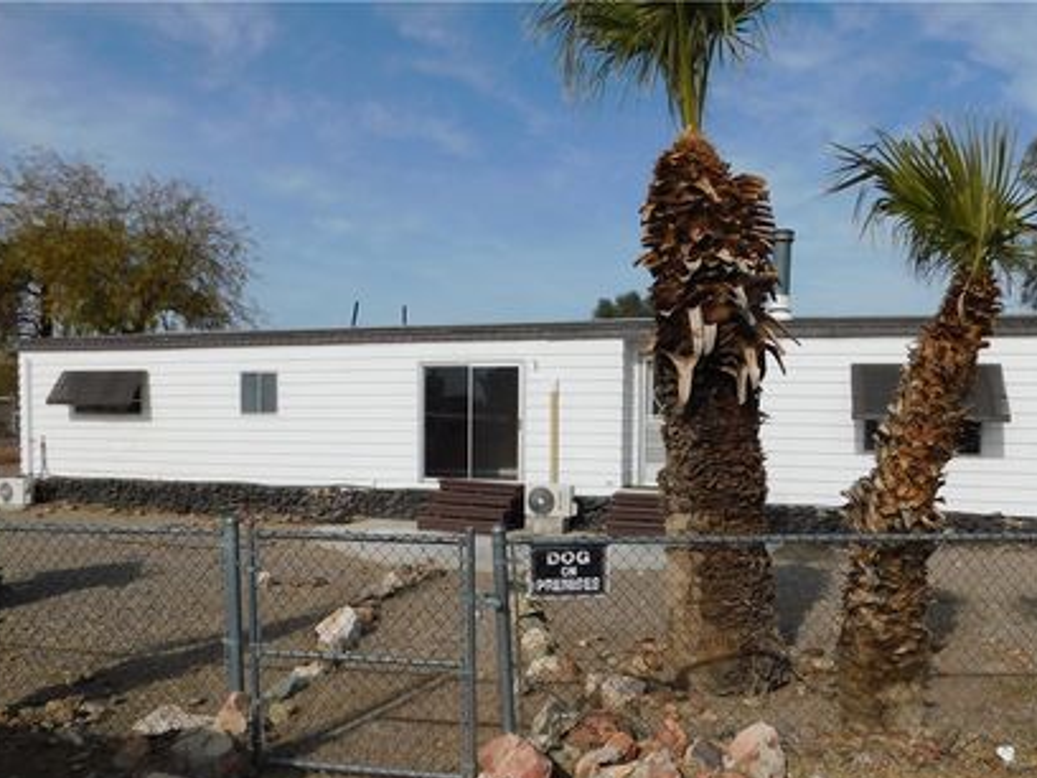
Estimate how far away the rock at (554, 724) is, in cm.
429.7
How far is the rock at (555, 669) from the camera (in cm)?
555.5
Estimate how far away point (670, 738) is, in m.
4.28
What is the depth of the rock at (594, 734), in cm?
427.3
